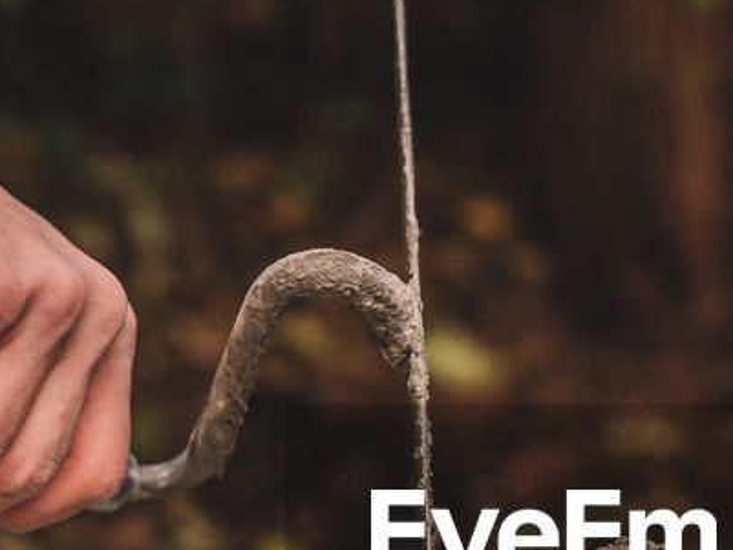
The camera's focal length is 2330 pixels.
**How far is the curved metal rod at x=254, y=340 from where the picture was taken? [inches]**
24.2

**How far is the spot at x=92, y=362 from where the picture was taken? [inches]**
24.3

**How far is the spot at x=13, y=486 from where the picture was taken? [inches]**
24.2

